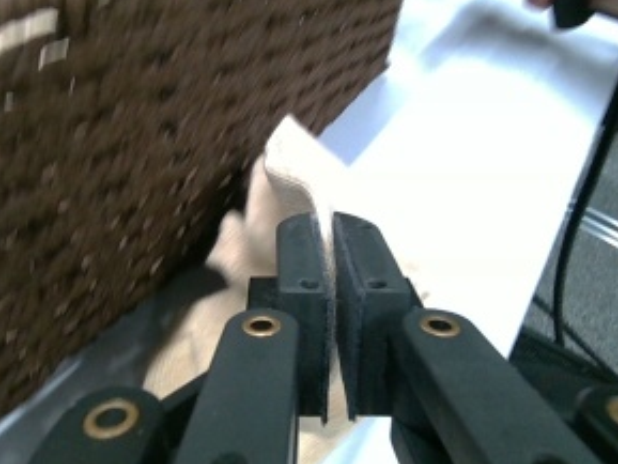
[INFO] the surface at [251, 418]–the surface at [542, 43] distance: 39 cm
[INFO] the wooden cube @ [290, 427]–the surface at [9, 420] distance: No wooden cube in this image
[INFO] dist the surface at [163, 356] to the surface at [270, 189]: 7 cm
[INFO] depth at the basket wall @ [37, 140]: 10 cm
